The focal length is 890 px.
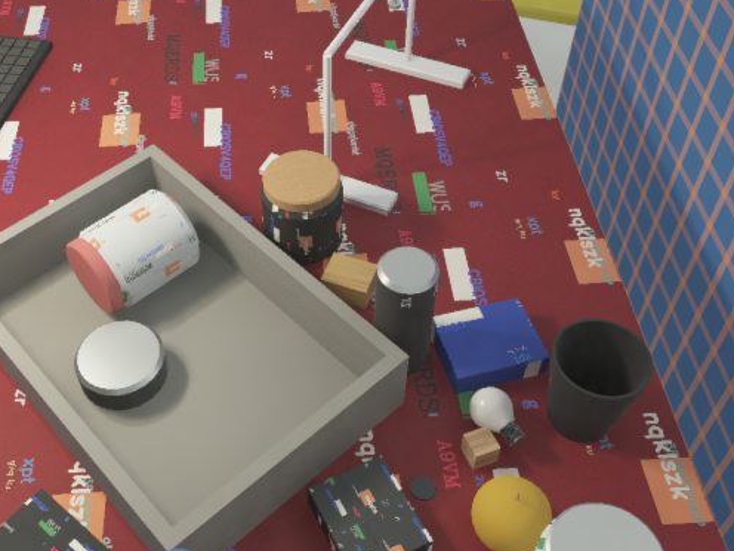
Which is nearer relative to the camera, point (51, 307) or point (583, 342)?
point (583, 342)

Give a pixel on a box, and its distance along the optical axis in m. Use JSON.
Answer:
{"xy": [369, 522], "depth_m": 0.730}

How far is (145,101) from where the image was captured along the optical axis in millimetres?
1106

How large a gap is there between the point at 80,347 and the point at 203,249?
0.610ft

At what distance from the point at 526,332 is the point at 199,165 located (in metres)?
0.430

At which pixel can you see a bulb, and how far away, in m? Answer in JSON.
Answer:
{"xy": [496, 415], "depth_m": 0.796}

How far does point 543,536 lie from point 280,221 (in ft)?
1.327

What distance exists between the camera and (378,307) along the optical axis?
0.793 metres

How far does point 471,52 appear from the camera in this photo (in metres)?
1.183

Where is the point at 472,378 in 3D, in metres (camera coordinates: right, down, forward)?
(0.096, 0.094, 0.831)

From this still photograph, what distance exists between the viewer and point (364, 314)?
35.45 inches

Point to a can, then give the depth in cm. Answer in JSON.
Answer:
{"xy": [407, 301], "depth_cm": 76.1}

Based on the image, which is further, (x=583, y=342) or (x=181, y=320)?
(x=181, y=320)

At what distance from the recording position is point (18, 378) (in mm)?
793

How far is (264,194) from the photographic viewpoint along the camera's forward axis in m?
0.895

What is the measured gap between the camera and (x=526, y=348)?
847 mm

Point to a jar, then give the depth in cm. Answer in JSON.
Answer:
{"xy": [304, 206], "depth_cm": 86.9}

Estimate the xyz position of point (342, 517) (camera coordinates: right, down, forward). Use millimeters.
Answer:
(-20, 197, 731)

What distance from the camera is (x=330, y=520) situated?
72.9 cm

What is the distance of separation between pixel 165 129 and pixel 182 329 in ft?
1.025
